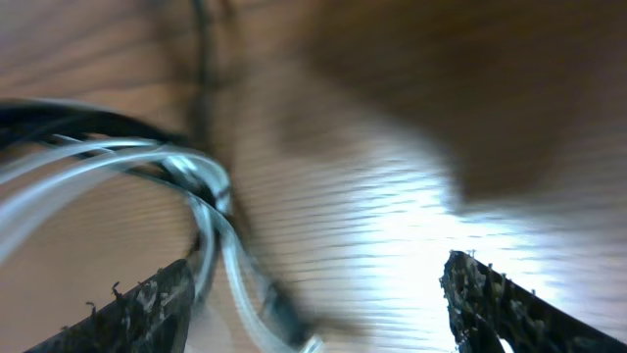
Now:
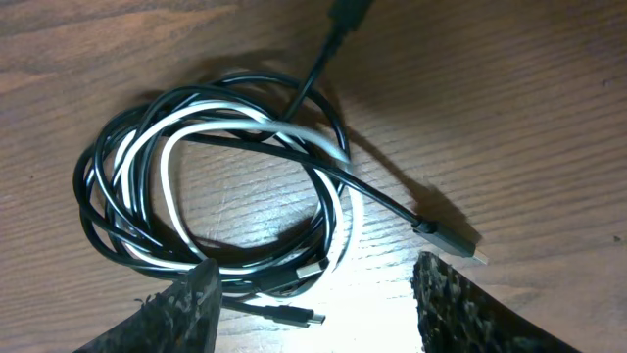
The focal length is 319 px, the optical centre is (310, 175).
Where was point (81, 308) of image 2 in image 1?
[235, 329]
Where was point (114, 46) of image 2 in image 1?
[278, 44]
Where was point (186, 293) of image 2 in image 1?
on the gripper
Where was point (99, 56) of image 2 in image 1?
[260, 58]
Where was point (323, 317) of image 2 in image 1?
out of view
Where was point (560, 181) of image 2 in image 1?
out of view
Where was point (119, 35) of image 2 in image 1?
[285, 29]
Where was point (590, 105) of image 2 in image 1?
out of view
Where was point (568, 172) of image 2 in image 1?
out of view
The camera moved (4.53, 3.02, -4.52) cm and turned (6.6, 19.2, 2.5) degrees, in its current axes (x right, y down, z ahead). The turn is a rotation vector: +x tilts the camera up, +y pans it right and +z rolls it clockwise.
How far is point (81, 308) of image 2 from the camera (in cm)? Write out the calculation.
In image 1: (235, 329)
Lens distortion: small
Without the rotation = (235, 329) rotated by (-6.6, -19.2, -2.5) degrees = (106, 413)
Parallax in y = 413 − 308 = 105 px
Pixels from centre = 413 − 175 = 238 px
Depth = (focal length × move down − pixels from centre × move ahead) ÷ parallax = (319 × 3.02 − 238 × (-4.52)) ÷ 105 = (963.38 − (-1075.76)) ÷ 105 = 2039.14 ÷ 105 = 19.4 cm
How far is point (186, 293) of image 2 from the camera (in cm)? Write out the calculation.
In image 1: it moves with the camera, so can't triangulate
Estimated depth ≈ 8.1 cm
